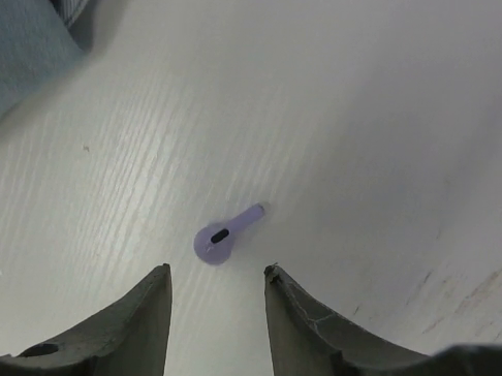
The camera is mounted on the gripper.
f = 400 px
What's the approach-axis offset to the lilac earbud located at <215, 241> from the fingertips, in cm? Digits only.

2.3

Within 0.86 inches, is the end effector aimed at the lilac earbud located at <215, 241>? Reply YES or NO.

YES

